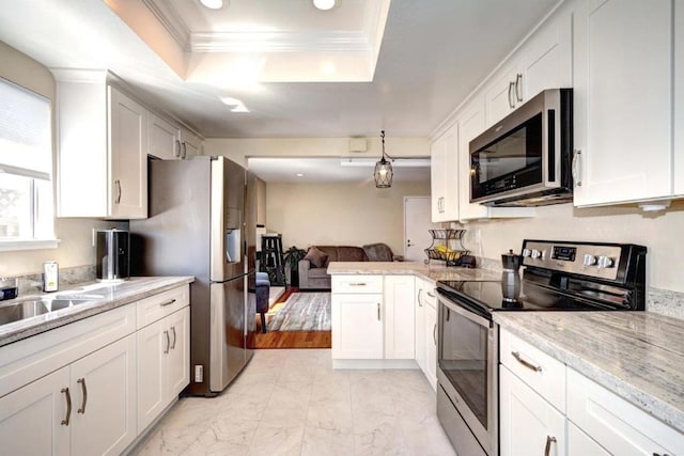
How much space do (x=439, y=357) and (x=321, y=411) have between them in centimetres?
89

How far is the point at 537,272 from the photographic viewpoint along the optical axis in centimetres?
190

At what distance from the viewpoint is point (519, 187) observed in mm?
1555

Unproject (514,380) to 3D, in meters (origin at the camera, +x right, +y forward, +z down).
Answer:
(0.63, 1.19, 0.55)

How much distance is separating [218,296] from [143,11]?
1792 millimetres

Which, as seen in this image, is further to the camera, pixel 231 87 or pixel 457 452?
pixel 231 87

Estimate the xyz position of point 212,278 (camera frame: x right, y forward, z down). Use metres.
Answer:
(-0.96, 2.43, 0.37)

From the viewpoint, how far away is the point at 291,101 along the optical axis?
2.49 metres

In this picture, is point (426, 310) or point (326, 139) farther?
point (326, 139)

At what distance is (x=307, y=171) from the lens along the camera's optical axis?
6008 millimetres

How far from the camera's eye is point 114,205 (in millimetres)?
2057

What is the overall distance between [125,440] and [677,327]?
236 centimetres

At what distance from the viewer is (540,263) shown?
186 cm

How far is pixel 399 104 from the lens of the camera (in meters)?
2.54

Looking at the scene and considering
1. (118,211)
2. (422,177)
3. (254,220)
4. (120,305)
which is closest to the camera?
(120,305)

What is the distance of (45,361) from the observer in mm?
1191

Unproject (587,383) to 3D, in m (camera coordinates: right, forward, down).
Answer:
(0.63, 0.84, 0.40)

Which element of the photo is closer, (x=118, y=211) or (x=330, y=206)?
(x=118, y=211)

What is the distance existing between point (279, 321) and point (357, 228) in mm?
3596

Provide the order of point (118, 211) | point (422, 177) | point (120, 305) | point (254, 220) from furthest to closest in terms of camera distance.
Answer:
1. point (422, 177)
2. point (254, 220)
3. point (118, 211)
4. point (120, 305)

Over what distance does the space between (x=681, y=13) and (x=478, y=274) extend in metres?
1.79

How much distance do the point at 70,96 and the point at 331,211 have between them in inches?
225

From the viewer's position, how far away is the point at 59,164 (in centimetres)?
201
